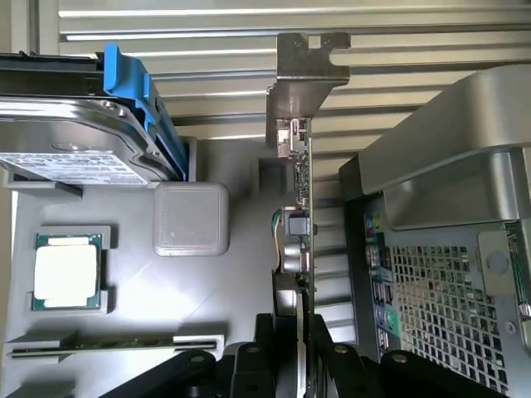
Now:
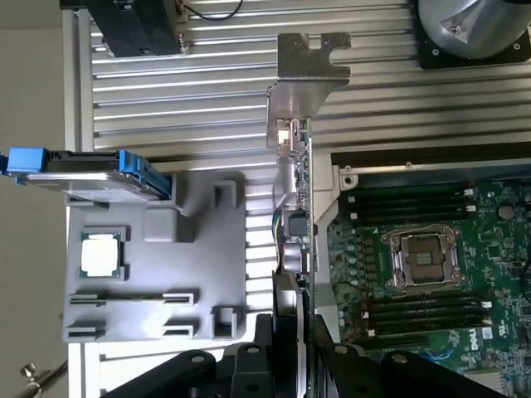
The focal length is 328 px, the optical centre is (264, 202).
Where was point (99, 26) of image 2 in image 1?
out of view
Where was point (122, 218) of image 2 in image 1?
[105, 212]
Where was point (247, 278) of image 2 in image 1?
hidden
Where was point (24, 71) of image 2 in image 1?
out of view
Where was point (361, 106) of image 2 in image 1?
[455, 54]
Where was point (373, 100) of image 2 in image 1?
[471, 47]
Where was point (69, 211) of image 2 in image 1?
[16, 201]
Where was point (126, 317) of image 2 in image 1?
[109, 375]
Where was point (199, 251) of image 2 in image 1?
[229, 264]
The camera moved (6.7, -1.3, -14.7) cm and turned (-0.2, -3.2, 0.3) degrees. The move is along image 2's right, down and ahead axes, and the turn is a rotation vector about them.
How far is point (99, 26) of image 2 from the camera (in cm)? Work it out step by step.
In image 1: out of view, so can't triangulate
Depth ≈ 37.5 cm
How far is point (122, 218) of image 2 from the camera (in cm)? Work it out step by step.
In image 1: (105, 212)
Lens distortion: small
With the camera's turn undone = (105, 212) rotated by (0.2, 3.2, -0.3) degrees = (127, 211)
Disparity in y = 211 - 218 = -7 px, too small to triangulate
Depth ≈ 40.6 cm
